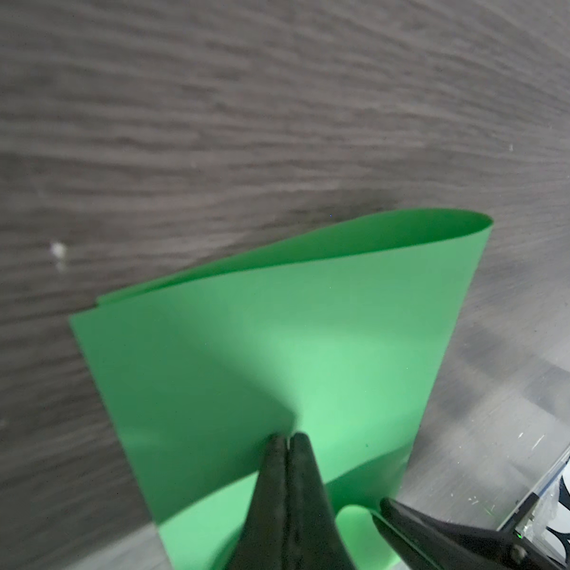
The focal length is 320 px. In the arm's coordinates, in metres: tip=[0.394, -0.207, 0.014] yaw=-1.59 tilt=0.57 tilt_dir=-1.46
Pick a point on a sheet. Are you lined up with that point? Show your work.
Sheet: pixel (262, 346)
Going straight down, the gripper lands at: (274, 447)
Gap right in the image: about -0.006 m
Gap up in the image: about 0.039 m
Image right, in the arm's axes = (cos(yaw), sin(yaw)) = (cos(-1.59), sin(-1.59)) = (-0.019, -1.000)
Image up, in the arm's axes = (-sin(yaw), cos(yaw)) = (1.000, -0.019)
Move = gap right * image right + gap up * image up = -0.006 * (-0.019, -1.000) + 0.039 * (1.000, -0.019) = (0.039, 0.005) m
New position = tip + move = (0.394, -0.207) + (0.039, 0.005) = (0.433, -0.202) m
Distance to move = sqrt(0.039^2 + 0.005^2) = 0.039 m
Lined up (within 0.02 m)? 0.039 >= 0.02, so no
